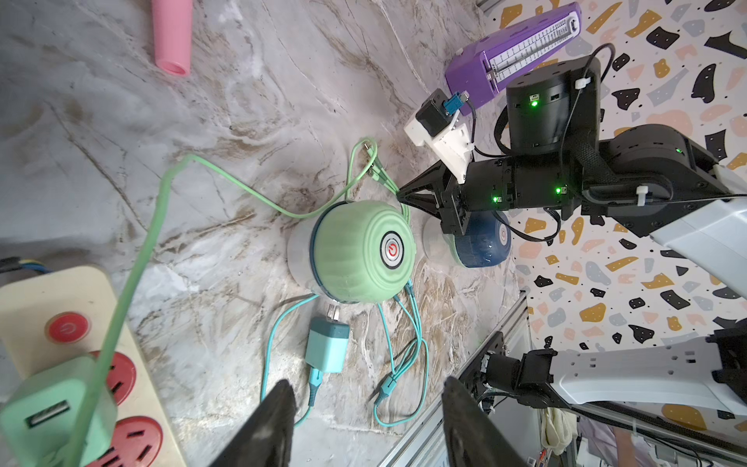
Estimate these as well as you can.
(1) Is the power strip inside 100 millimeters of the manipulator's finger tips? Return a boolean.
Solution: False
